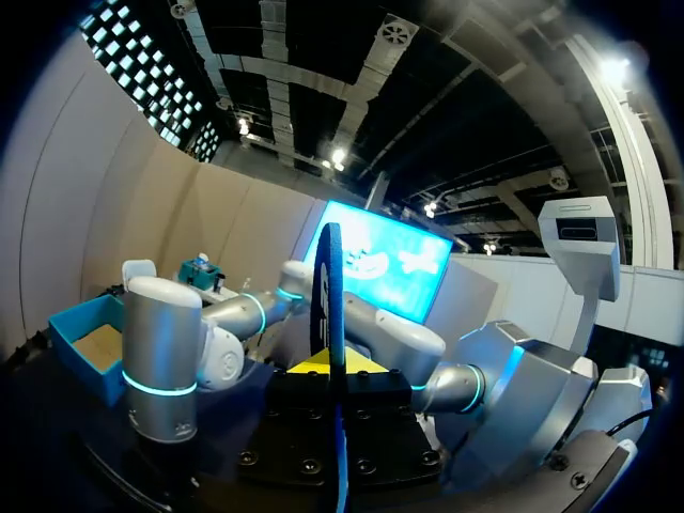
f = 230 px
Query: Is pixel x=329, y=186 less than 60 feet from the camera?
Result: yes
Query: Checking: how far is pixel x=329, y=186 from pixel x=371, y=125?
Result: 10.4 feet
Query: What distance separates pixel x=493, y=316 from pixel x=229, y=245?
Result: 10.2 feet
